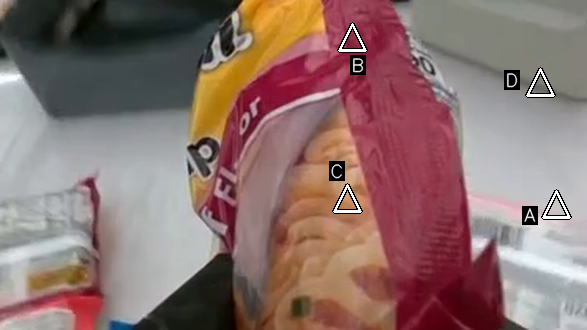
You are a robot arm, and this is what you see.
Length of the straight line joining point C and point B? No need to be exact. 1in
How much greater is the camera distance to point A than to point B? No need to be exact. 11in
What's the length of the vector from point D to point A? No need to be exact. 5in
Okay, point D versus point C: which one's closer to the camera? point C
